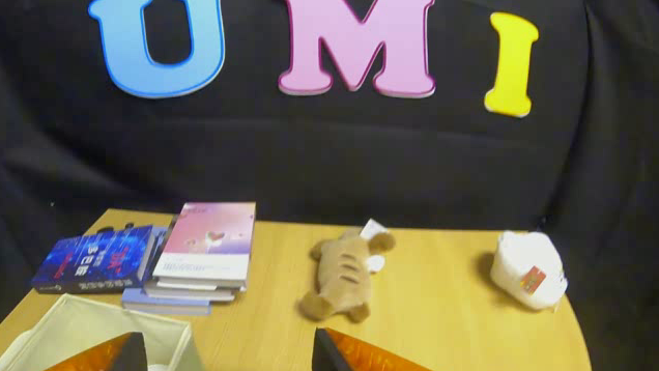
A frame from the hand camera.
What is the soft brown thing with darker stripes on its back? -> A plush toy animal.
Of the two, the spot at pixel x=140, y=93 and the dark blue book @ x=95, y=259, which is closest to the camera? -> dark blue book @ x=95, y=259
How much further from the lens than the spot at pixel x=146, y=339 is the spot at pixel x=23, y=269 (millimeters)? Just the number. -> 432
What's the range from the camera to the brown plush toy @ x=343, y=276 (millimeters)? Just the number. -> 568
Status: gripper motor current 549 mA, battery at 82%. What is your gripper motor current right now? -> 549 mA
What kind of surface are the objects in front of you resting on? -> They are resting on a light wooden tabletop.
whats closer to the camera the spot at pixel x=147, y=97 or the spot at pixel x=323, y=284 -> spot at pixel x=323, y=284
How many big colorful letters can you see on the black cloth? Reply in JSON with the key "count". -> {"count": 3}
